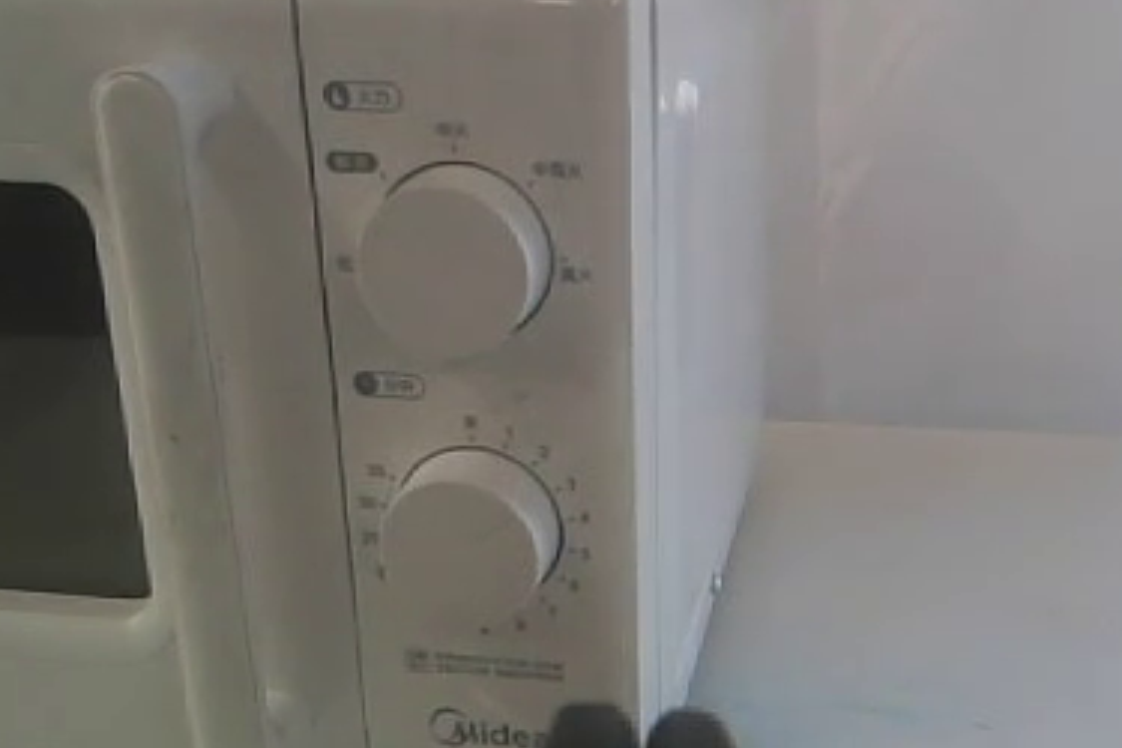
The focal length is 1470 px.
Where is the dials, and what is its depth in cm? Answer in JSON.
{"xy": [453, 261], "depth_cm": 31.9}
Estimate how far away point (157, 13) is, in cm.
31.3
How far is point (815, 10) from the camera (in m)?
0.61
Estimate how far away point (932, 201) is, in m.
0.64
